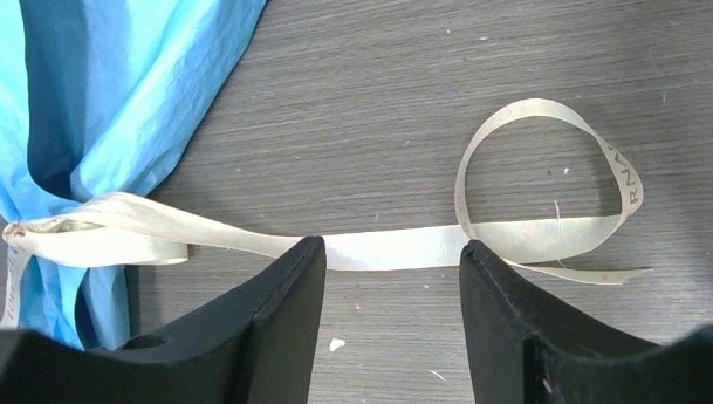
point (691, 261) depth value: 24 centimeters.
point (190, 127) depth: 34 centimeters.
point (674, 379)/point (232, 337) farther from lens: Point (232, 337).
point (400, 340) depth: 30 centimeters.
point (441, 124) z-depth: 30 centimeters.
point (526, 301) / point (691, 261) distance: 21 centimeters.
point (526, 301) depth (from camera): 9 centimeters.
